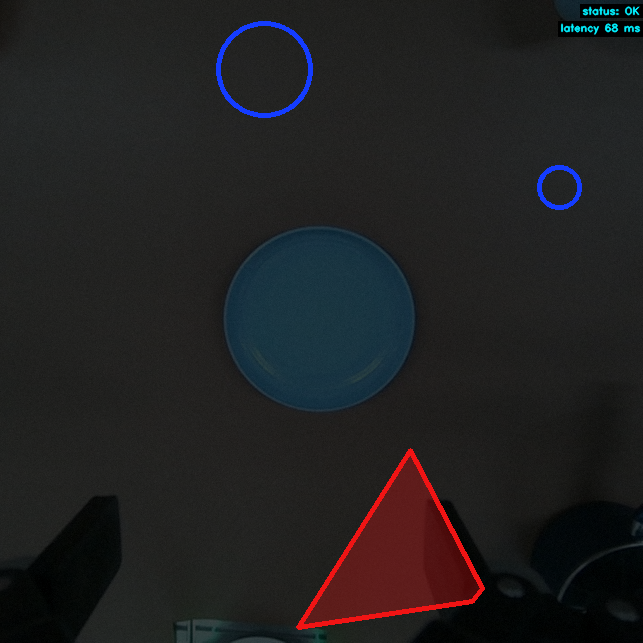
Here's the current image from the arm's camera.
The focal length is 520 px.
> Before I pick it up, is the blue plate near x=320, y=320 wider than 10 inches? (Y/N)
N
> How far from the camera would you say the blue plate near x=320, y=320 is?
Around 22.2 inches
